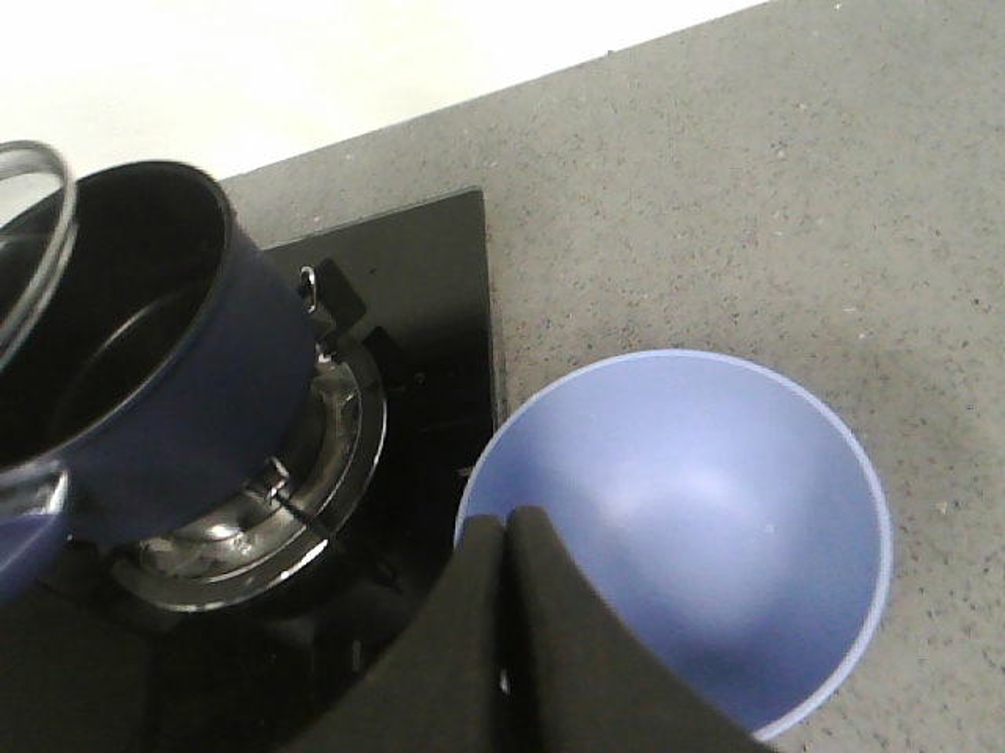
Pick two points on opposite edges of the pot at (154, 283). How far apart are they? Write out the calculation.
True size ≈ 17.1 cm
Edges: (157, 162), (157, 532)
Size in pixels = 532 - 162 = 370 px
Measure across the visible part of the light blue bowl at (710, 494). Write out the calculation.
True size ≈ 14.6 cm
Edges: (539, 392), (875, 629)
Size in pixels = √((875 - 539)² + (629 - 392)²) = 411 px
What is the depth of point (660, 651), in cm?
31.1
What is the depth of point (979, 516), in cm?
30.8
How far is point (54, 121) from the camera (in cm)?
55.7
